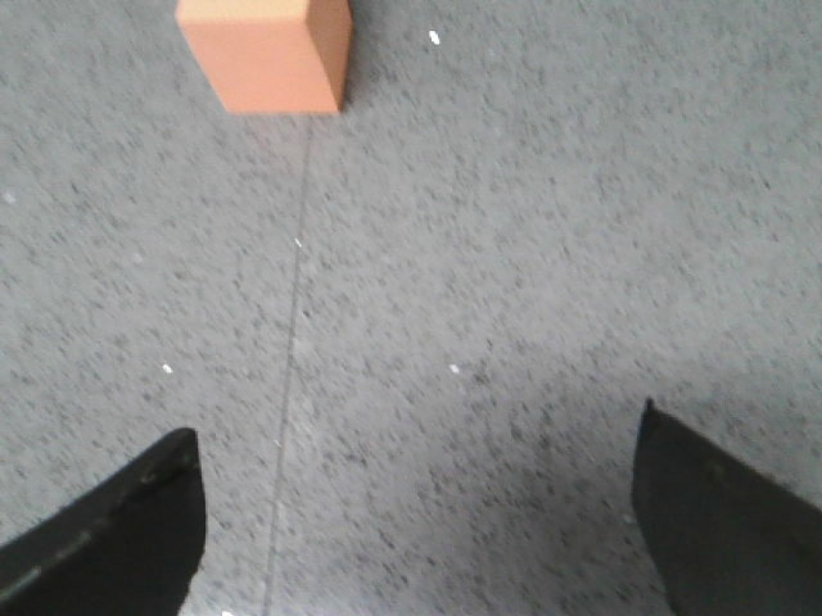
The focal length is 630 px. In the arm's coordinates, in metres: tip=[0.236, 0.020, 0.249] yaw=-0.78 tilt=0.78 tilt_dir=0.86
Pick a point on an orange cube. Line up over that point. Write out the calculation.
Orange cube: at (272, 57)
Where the gripper would land: (450, 524)
Gap right in the picture ≈ -0.070 m
Gap up in the picture ≈ 0.200 m
Picture right, in the arm's axes = (cos(yaw), sin(yaw)) = (cos(-0.78), sin(-0.78)) = (0.711, -0.703)
Picture up, in the arm's axes = (-sin(yaw), cos(yaw)) = (0.703, 0.711)
Move = gap right × picture right + gap up × picture up = -0.070 × (0.711, -0.703) + 0.200 × (0.703, 0.711) = (0.091, 0.191) m
Target = tip + move = (0.236, 0.020) + (0.091, 0.191) = (0.327, 0.211) m
Length of the move = √(0.091² + 0.191²) = 0.212 m
Lined up already (within 0.02 m)? 0.212 ≥ 0.02, so no
